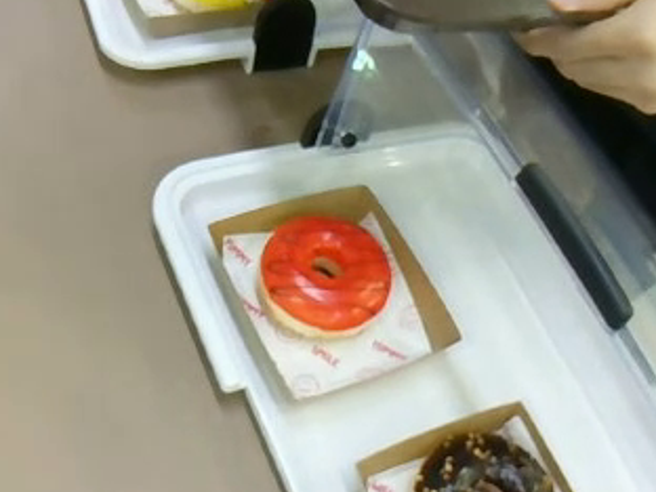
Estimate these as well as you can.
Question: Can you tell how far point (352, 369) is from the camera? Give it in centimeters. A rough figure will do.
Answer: ~50 cm.

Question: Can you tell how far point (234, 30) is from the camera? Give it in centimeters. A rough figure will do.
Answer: ~66 cm.

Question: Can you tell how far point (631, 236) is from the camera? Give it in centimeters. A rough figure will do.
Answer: ~40 cm.

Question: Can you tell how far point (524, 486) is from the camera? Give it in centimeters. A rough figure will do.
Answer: ~44 cm.

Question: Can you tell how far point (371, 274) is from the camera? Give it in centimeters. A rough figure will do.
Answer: ~51 cm.

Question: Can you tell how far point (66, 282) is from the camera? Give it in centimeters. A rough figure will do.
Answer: ~50 cm.

